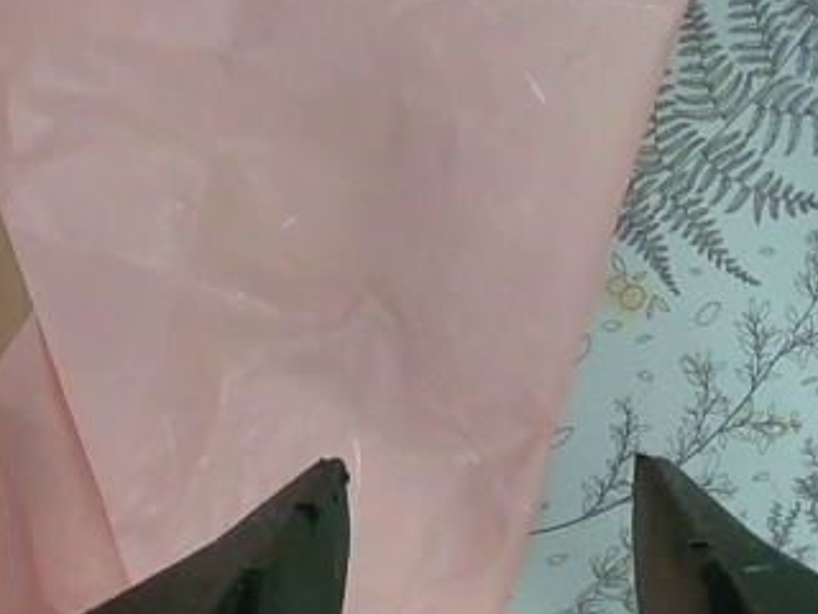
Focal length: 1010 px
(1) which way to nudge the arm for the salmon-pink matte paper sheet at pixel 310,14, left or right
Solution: That's left.
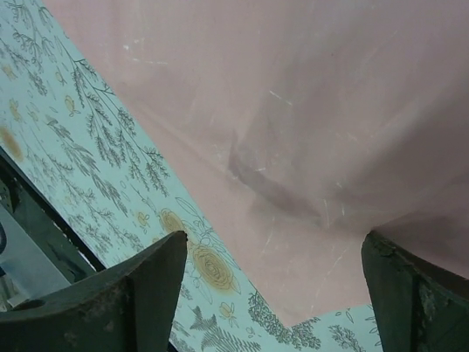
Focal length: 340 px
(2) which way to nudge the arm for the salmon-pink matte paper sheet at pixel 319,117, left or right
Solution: That's right.
